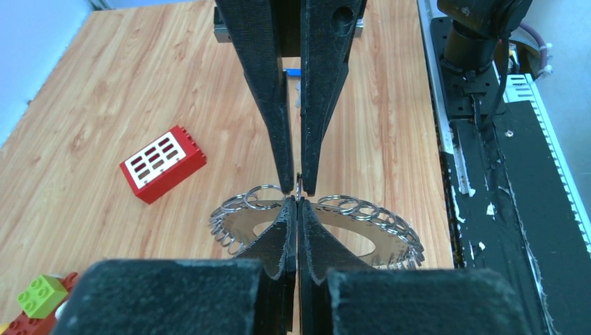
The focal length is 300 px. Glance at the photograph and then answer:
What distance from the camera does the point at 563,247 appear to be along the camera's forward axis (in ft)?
0.99

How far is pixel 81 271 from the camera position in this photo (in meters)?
0.38

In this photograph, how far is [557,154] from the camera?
0.35 meters

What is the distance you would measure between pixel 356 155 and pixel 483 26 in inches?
8.00

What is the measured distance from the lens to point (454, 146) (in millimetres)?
384

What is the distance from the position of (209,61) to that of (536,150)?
1.663 ft

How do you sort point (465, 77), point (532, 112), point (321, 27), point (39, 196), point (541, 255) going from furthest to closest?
point (39, 196), point (465, 77), point (532, 112), point (541, 255), point (321, 27)

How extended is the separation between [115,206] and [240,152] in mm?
189

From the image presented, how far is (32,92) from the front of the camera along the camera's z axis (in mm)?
587

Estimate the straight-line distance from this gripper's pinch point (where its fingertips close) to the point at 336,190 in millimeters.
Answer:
230

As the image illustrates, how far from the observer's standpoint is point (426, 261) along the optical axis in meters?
0.32

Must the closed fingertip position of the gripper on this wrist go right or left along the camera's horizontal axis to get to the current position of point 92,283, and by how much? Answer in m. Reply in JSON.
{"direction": "left", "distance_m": 0.022}

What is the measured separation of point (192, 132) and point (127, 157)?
10.6cm

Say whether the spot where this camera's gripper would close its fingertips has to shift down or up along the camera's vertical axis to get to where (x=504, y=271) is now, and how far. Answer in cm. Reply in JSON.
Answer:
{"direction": "down", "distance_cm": 8.5}

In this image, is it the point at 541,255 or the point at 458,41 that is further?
the point at 458,41

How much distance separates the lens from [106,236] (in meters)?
0.40

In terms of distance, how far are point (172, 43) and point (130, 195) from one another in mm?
319

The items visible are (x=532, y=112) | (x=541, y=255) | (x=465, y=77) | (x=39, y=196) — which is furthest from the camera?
(x=39, y=196)

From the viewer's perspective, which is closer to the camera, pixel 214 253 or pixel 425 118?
pixel 214 253

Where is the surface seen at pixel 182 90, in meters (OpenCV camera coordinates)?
(-0.200, -0.135, 0.508)

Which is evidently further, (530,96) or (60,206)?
(60,206)

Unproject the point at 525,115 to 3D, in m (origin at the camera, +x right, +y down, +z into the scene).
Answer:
(0.285, -0.069, 0.378)

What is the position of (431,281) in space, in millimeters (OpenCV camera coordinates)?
(15, 12, 34)

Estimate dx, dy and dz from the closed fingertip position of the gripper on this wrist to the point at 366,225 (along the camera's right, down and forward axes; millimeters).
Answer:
(38, 14, 20)

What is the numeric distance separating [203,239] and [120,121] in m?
0.28

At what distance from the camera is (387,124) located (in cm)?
40.9

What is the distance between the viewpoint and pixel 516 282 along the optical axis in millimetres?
296
